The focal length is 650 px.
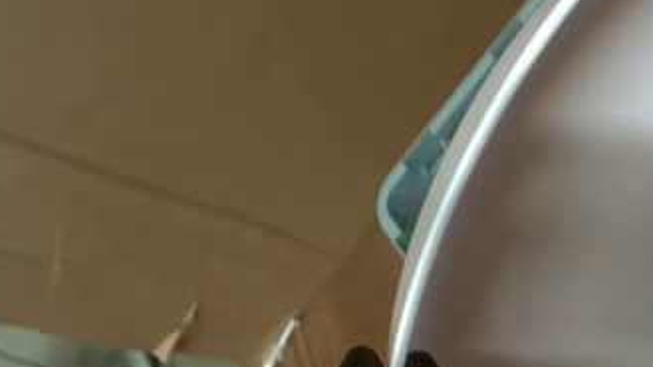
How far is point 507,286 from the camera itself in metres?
0.121

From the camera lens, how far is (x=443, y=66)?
51.7 centimetres

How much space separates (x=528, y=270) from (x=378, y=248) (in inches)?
18.23

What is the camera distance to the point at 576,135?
0.390 feet

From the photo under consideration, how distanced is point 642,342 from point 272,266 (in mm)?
448

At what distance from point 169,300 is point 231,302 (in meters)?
0.055

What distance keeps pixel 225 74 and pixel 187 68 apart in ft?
0.086

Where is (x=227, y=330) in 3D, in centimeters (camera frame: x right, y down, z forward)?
(-8.6, 13.0, 59.2)

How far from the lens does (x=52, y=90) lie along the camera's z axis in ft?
1.332

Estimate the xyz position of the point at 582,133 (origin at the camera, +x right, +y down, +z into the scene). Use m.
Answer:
(0.049, -0.009, 0.119)

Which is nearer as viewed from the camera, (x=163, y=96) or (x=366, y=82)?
(x=163, y=96)

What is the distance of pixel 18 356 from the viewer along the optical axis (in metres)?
2.292

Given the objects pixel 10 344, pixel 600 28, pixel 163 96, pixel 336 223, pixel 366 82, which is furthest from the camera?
pixel 10 344

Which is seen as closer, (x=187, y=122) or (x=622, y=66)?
(x=622, y=66)

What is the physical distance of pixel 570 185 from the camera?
12.2 cm

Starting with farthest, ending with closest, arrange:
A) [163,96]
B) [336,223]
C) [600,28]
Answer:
[336,223], [163,96], [600,28]

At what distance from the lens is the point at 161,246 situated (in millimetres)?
509

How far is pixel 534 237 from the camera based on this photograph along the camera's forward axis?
122 millimetres

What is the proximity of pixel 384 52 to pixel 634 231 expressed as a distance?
1.226 feet

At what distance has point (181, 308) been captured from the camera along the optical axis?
0.554 metres

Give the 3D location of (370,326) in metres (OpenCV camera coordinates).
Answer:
(0.039, 0.123, 0.563)

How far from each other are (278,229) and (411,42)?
18.9 centimetres

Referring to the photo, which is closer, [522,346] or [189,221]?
[522,346]
